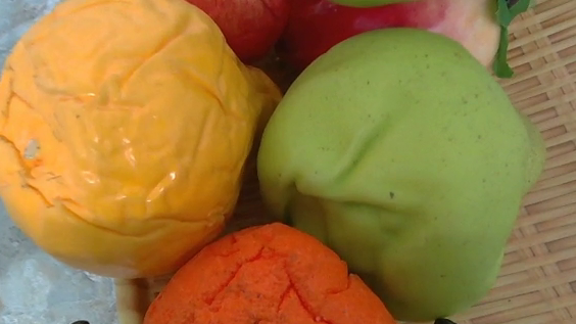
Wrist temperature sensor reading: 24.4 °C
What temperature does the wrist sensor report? The wrist sensor reports a temperature of 24.4 °C.
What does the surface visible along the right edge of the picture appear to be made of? Woven cane or bamboo
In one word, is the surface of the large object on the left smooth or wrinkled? Wrinkled
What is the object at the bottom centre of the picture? It is an orange, rounded object with a cracked surface that resembles an artificial fruit.
Distance of the woven tray located at (x=558, y=219) from the lens in millimetres? Return JSON. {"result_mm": 128}
How wide does the yellow fruit located at (x=117, y=125) measure in millimetres? Return JSON. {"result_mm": 60}
